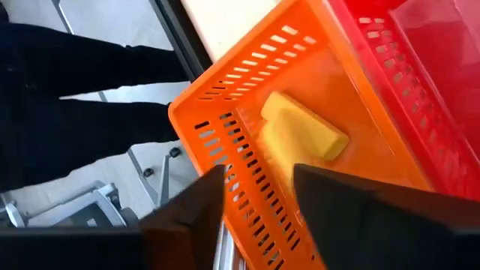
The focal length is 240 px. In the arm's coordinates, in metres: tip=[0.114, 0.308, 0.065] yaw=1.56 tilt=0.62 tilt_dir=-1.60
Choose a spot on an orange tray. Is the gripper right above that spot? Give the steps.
Orange tray: at (292, 58)
Where the gripper would land: (314, 133)
Gap right in the picture ≈ -0.020 m
Gap up in the picture ≈ 0.047 m
Picture right, in the arm's axes = (cos(yaw), sin(yaw)) = (cos(1.56), sin(1.56)) = (0.011, 1.000)
Picture up, in the arm's axes = (-sin(yaw), cos(yaw)) = (-1.000, 0.011)
Move = gap right × picture right + gap up × picture up = -0.020 × (0.011, 1.000) + 0.047 × (-1.000, 0.011) = (-0.047, -0.019) m
Goal = tip + move = (0.114, 0.308) + (-0.047, -0.019) = (0.067, 0.289) m
Distance to move = √((-0.047)² + (-0.019)²) = 0.051 m
Lined up (within 0.02 m)? 0.051 ≥ 0.02, so no
